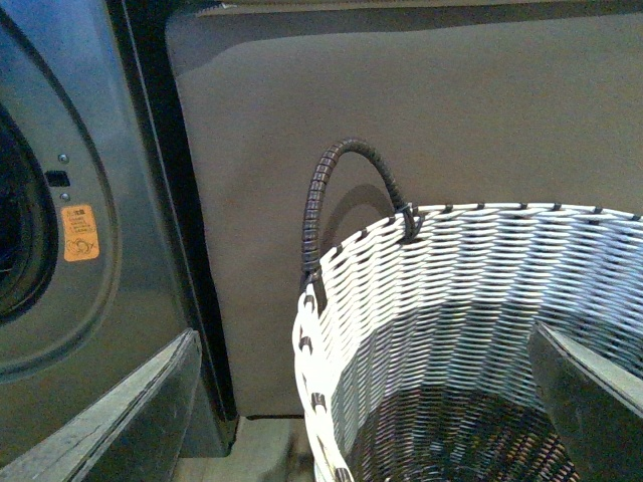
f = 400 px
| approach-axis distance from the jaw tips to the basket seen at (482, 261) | 28 centimetres. |
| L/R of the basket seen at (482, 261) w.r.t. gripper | Right. |
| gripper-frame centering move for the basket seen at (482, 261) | Right: 16 centimetres; down: 16 centimetres. |
